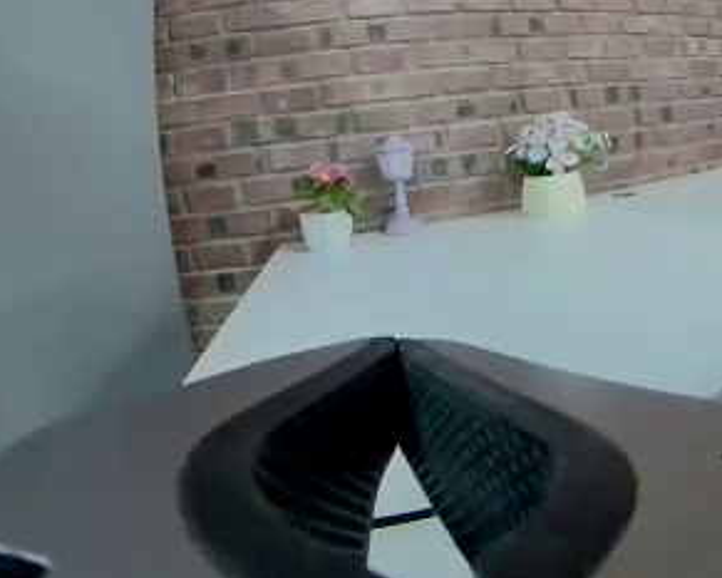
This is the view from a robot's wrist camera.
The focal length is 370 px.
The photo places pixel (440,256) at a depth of 558 mm.
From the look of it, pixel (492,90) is 680 mm from the camera.
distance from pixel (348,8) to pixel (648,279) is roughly 704 mm
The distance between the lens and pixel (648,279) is 347 mm.
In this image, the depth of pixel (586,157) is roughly 602 mm.
